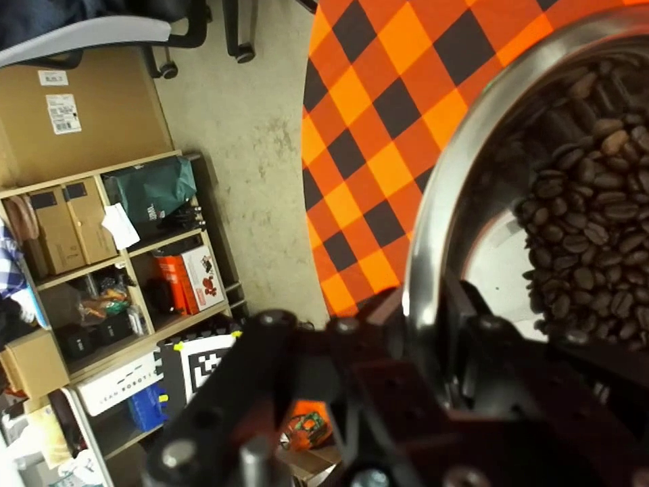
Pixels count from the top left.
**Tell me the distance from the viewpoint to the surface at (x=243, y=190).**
I'd estimate 2094 mm.

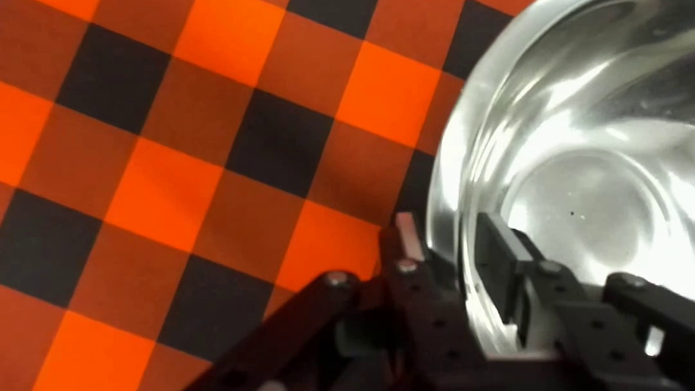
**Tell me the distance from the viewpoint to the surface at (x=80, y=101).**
I'd estimate 213 mm.

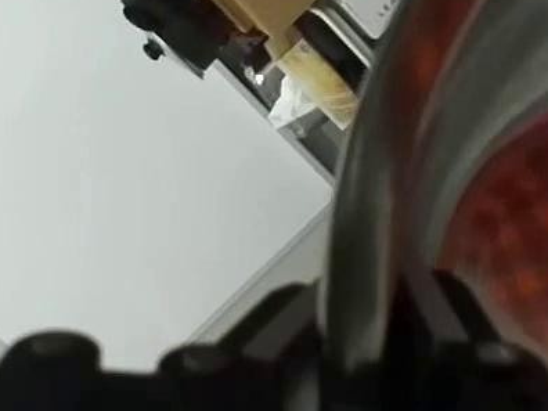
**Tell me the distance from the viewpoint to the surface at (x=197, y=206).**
I'd estimate 2968 mm.

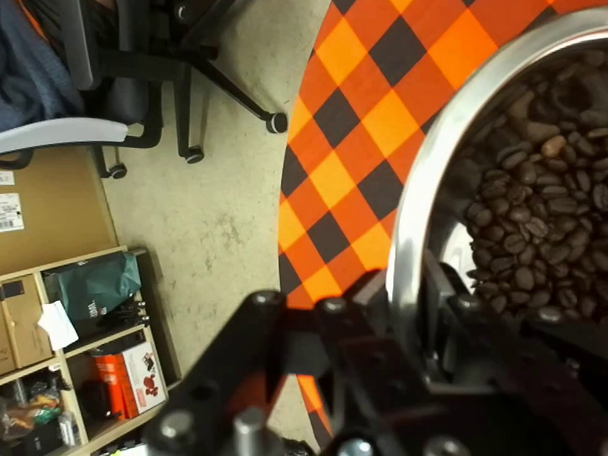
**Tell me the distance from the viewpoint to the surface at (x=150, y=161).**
I'd estimate 2016 mm.

